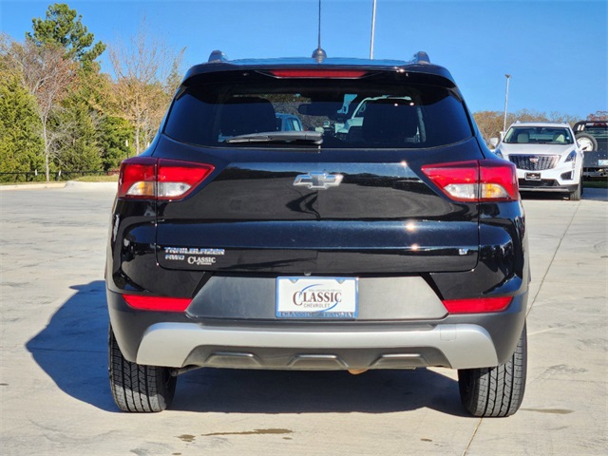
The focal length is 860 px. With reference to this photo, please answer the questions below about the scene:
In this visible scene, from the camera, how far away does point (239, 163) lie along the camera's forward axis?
11.5 feet

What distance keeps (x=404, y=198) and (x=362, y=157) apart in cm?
24

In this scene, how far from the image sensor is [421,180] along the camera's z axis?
11.5 ft

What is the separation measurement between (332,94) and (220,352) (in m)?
1.24

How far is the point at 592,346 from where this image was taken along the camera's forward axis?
5754 millimetres

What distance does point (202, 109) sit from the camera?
148 inches

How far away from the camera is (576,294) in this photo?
25.7ft

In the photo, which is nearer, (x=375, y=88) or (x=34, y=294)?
(x=375, y=88)

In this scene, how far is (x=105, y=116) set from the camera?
158 feet

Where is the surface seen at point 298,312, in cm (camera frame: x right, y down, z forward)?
(-2, 34, 345)

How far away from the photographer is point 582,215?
56.0 ft

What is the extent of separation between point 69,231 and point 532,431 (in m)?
10.6

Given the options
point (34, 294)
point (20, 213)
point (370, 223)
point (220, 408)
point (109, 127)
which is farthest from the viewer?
point (109, 127)

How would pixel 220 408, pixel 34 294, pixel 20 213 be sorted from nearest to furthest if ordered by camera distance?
1. pixel 220 408
2. pixel 34 294
3. pixel 20 213

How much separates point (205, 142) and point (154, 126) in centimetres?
4509

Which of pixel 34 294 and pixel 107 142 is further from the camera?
pixel 107 142

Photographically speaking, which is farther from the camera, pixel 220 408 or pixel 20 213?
pixel 20 213

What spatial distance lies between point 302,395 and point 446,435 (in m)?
0.91

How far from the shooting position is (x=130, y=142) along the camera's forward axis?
163 ft

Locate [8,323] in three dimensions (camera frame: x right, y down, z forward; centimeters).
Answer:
(-218, 70, 632)

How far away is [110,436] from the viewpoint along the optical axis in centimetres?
386

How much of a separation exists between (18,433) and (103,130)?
46.0 meters

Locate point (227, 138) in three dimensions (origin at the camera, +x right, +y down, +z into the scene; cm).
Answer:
(-33, -38, 365)
